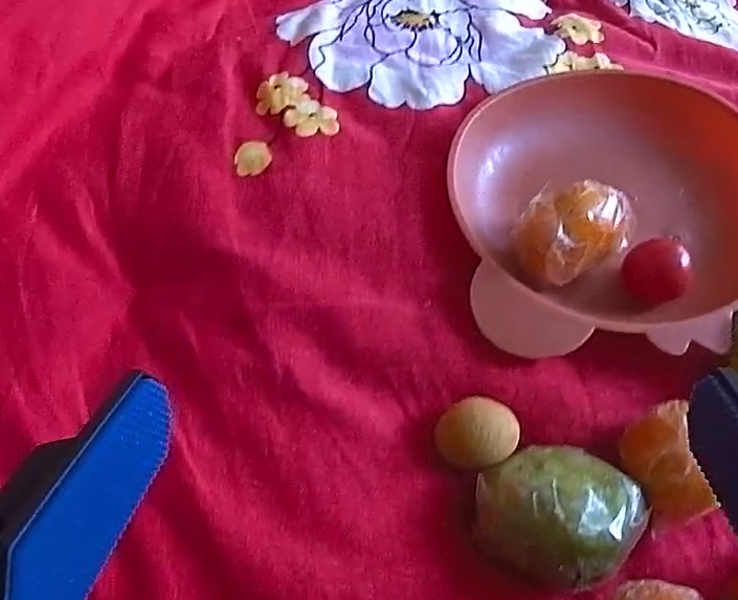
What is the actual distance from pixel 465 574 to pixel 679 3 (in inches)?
13.89

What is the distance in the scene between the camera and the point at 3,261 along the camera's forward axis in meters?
0.245

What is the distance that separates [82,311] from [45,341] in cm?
2.0

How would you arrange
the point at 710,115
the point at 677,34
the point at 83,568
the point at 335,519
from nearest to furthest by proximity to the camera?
1. the point at 83,568
2. the point at 335,519
3. the point at 710,115
4. the point at 677,34

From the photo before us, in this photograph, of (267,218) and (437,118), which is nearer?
(267,218)

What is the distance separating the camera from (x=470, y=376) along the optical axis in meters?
0.225

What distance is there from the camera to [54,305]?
23.8 cm

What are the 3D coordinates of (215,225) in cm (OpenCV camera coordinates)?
(-6.1, -2.8, 24.9)

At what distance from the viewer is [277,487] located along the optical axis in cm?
20.1

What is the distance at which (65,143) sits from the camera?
0.911 feet

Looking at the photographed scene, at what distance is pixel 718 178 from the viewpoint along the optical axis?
0.268m

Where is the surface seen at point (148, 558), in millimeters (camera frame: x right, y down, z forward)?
(-70, 83, 184)

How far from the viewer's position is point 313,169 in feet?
0.870

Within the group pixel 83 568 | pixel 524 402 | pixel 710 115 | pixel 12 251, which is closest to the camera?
pixel 83 568

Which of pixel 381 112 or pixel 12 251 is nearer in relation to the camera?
pixel 12 251

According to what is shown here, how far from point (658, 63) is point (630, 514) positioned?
0.826 feet

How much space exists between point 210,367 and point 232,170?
3.54 inches

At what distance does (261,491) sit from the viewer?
0.200 metres

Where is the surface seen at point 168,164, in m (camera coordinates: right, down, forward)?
(-0.089, -0.057, 0.268)

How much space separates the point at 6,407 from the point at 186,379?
2.80 inches

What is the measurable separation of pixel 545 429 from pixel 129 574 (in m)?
0.148

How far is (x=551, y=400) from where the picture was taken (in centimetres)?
22.2

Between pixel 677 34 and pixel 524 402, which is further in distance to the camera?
pixel 677 34
